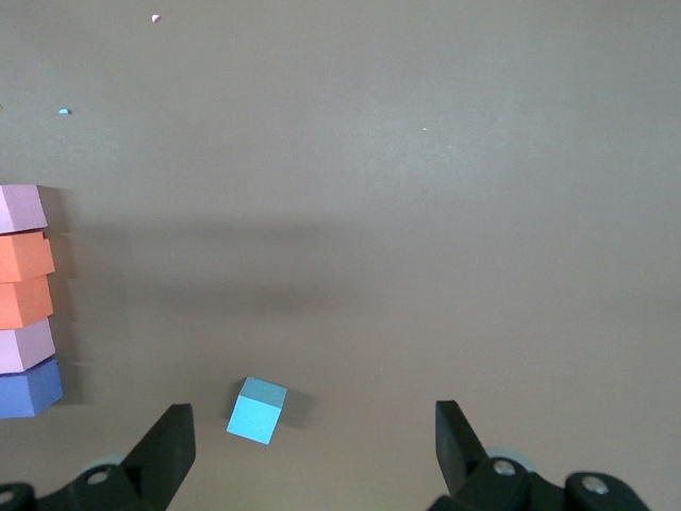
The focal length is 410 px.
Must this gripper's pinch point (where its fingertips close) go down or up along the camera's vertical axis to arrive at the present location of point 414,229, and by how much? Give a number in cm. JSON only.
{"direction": "up", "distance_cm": 9.8}

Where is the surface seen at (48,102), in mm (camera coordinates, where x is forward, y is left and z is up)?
(543, 392, 206)

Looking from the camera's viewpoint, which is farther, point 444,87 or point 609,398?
point 609,398

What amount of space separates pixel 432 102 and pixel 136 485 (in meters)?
0.54

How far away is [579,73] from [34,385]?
33.29 inches

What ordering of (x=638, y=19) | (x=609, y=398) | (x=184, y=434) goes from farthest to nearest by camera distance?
1. (x=609, y=398)
2. (x=638, y=19)
3. (x=184, y=434)

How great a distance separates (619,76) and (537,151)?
139 millimetres

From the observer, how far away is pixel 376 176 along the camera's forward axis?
558 millimetres

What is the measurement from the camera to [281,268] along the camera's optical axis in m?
0.58

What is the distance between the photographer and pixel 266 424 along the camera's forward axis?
1.842ft

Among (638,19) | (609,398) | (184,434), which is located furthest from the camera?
(609,398)

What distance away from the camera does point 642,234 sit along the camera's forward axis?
1.866 ft

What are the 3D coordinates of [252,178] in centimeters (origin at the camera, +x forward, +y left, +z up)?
(56.0, 12.2, 10.7)

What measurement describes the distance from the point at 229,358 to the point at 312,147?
32.6cm

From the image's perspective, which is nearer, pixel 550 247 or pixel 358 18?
pixel 358 18

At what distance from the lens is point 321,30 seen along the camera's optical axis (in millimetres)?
526

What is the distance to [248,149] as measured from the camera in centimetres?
55.3

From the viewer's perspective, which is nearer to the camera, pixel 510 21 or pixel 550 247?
pixel 510 21

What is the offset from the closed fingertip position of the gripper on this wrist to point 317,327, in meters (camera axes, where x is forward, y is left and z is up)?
(0.432, 0.026, -0.042)

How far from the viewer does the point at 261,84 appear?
0.54 meters

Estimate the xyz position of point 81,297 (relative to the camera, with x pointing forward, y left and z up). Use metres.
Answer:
(0.592, 0.379, -0.059)

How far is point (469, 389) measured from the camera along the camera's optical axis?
611 millimetres

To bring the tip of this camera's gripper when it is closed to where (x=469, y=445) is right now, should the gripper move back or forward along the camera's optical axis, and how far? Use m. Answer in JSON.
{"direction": "back", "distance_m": 0.047}

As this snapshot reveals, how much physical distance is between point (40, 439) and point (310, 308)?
47.0 cm

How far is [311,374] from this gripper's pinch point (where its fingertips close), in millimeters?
461

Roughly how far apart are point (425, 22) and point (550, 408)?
0.57 metres

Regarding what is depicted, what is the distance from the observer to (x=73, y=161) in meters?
0.56
